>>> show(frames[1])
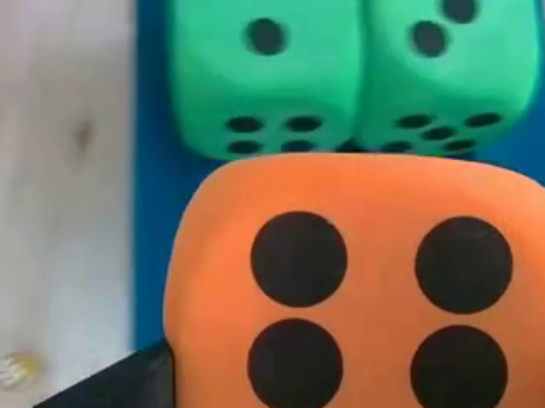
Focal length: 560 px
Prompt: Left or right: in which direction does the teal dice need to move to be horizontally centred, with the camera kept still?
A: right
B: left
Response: B: left

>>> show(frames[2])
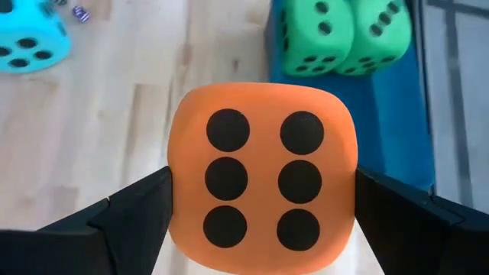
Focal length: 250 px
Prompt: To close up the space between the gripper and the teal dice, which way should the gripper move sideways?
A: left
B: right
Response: B: right

